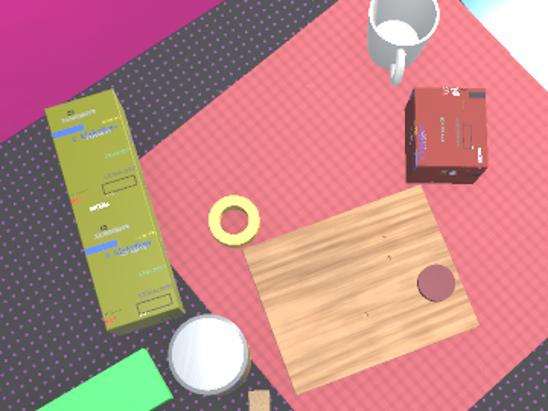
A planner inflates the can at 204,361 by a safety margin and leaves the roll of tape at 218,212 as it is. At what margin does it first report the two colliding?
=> 8.5 cm
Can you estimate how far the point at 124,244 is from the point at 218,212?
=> 11.0 cm
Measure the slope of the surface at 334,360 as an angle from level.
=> 0°
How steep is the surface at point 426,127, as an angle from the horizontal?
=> 0°
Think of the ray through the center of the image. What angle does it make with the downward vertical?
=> 14°
